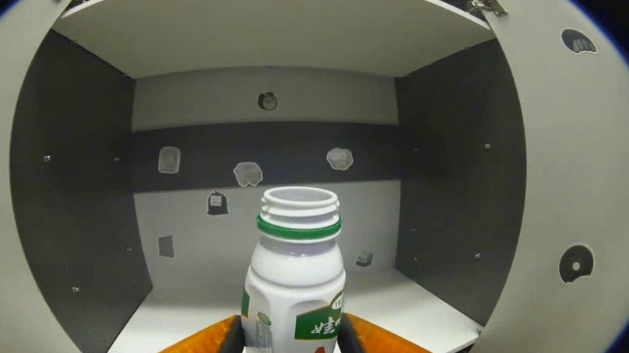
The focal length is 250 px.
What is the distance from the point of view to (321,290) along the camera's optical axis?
9.5 centimetres

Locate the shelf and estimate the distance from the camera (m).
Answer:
(410, 312), 0.305 m

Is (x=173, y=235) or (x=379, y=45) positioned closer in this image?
(x=379, y=45)

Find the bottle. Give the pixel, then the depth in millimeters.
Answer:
[294,297], 91 millimeters

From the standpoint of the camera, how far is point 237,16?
0.747 feet

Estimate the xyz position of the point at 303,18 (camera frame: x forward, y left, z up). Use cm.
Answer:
(24.6, 0.7, 22.0)

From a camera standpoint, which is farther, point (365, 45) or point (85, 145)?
point (365, 45)

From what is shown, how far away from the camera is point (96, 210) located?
0.22m

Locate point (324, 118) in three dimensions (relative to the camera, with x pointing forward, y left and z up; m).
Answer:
(0.433, -0.019, 0.118)

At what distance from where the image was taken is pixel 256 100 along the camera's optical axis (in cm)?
40.2

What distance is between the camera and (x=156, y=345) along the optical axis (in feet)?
0.65

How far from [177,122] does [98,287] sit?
0.31 metres

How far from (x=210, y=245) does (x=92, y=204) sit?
221 millimetres

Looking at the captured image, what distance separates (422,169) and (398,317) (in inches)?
10.86

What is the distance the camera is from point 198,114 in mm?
375

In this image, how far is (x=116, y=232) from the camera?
10.57 inches

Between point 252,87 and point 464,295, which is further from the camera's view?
point 252,87

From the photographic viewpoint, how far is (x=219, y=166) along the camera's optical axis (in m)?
0.39

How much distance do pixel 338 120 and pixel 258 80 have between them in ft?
0.53
